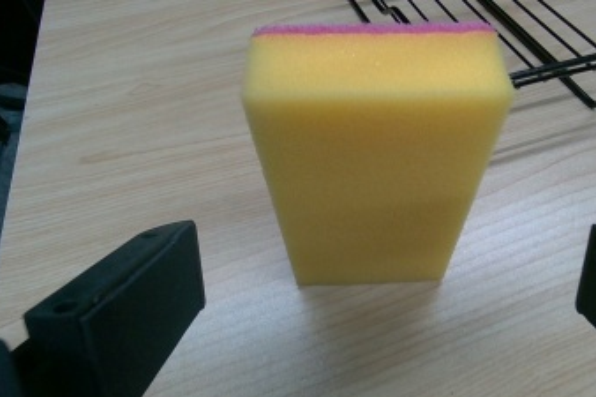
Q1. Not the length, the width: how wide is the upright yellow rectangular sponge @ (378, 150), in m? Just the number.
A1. 0.067

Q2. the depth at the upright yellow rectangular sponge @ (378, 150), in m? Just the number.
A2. 0.110

